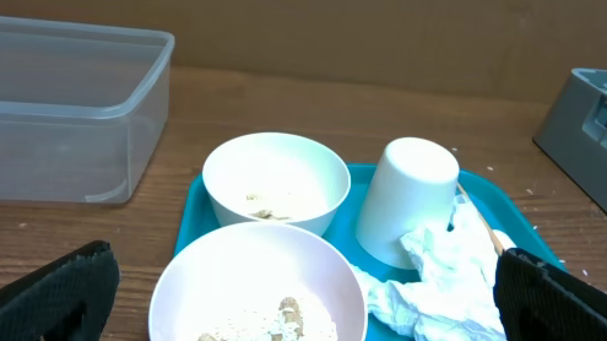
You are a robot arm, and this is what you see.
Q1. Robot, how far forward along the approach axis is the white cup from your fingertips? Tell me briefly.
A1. That'd be 16.2 cm.

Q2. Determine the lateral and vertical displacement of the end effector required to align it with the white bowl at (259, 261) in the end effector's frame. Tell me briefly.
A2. The gripper should go 3.0 cm left and 11.8 cm down.

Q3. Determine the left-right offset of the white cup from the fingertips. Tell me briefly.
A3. For the white cup: 7.3 cm right.

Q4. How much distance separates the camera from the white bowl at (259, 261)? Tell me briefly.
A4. Maybe 25.3 cm.

